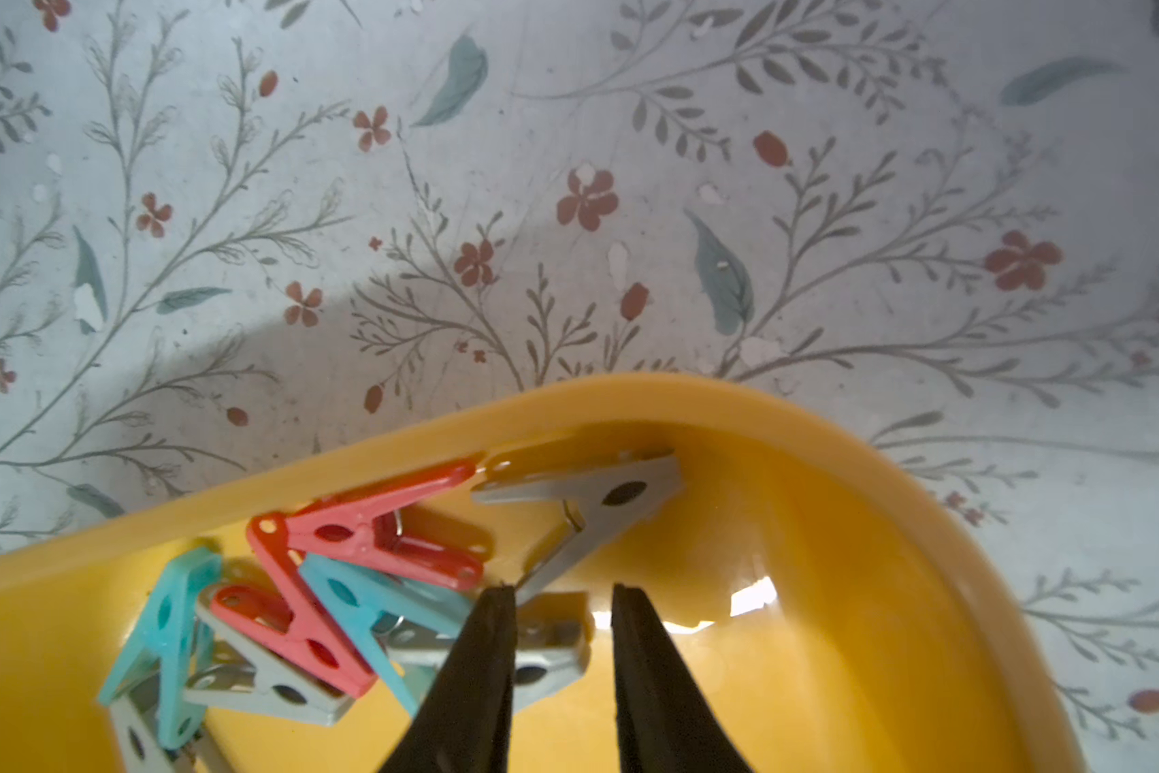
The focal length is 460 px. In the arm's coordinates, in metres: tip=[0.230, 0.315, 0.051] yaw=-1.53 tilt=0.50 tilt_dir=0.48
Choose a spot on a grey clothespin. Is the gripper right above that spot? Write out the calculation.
Grey clothespin: pixel (610, 498)
Where the gripper would land: (587, 557)
Gap right in the image ~ 0.006 m
Gap up in the image ~ 0.015 m
Image right, in the arm's axes = (cos(yaw), sin(yaw)) = (cos(-1.53), sin(-1.53)) = (0.041, -0.999)
Image up, in the arm's axes = (-sin(yaw), cos(yaw)) = (0.999, 0.041)
Move = gap right * image right + gap up * image up = 0.006 * (0.041, -0.999) + 0.015 * (0.999, 0.041) = (0.015, -0.005) m
New position = tip + move = (0.230, 0.315) + (0.015, -0.005) = (0.245, 0.310) m
Distance to move = sqrt(0.015**2 + (-0.005)**2) = 0.016 m
Lined up (within 0.02 m)? 0.016 < 0.02, so yes
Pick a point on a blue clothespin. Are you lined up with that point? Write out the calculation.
Blue clothespin: pixel (165, 638)
Where the gripper would land: (587, 557)
Gap right in the image ~ -0.130 m
Gap up in the image ~ -0.033 m
Image right, in the arm's axes = (cos(yaw), sin(yaw)) = (cos(-1.53), sin(-1.53)) = (0.041, -0.999)
Image up, in the arm's axes = (-sin(yaw), cos(yaw)) = (0.999, 0.041)
Move = gap right * image right + gap up * image up = -0.130 * (0.041, -0.999) + (-0.033) * (0.999, 0.041) = (-0.038, 0.129) m
New position = tip + move = (0.230, 0.315) + (-0.038, 0.129) = (0.192, 0.444) m
Distance to move = sqrt((-0.038)**2 + 0.129**2) = 0.134 m
Lined up (within 0.02 m)? 0.134 >= 0.02, so no
